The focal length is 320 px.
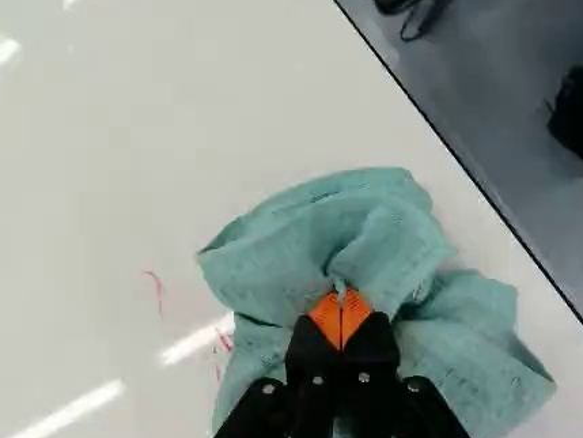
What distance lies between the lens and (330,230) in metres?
0.179

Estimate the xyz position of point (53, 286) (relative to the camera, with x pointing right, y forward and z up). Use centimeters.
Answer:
(-19.4, 29.3, -5.7)

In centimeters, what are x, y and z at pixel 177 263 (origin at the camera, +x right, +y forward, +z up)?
(-8.5, 26.1, -3.5)

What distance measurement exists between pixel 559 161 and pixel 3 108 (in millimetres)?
1160

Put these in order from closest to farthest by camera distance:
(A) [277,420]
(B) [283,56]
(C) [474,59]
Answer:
(A) [277,420], (B) [283,56], (C) [474,59]

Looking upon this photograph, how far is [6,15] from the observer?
1.357 feet

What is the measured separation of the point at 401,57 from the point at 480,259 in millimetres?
1101

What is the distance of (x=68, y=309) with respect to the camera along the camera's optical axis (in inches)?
11.10

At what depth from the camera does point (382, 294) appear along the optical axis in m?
0.162

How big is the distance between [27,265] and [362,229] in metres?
0.296

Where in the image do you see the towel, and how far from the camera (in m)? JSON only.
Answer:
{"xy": [345, 227], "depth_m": 0.179}

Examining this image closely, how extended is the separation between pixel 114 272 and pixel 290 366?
206 mm

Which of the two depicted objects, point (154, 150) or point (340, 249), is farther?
point (154, 150)

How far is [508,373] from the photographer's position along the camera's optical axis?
0.461 ft

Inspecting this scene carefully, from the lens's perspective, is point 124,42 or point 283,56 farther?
point 124,42

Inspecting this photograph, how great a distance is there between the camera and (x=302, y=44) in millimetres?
277

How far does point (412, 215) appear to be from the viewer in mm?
170

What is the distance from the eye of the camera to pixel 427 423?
0.322 feet
